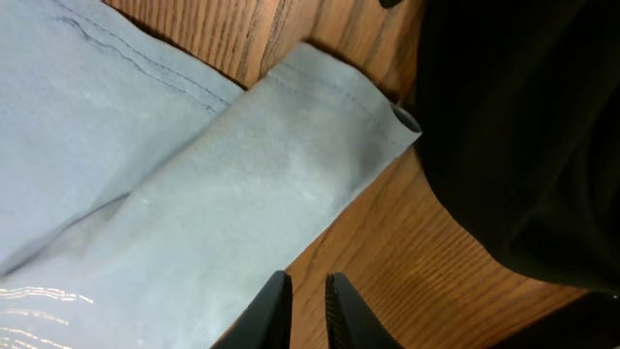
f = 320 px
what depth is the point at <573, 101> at 85 millimetres
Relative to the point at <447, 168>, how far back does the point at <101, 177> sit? 59 millimetres
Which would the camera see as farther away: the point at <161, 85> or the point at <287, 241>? The point at <287, 241>
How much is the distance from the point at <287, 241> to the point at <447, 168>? 95 millimetres
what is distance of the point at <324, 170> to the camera 140 millimetres
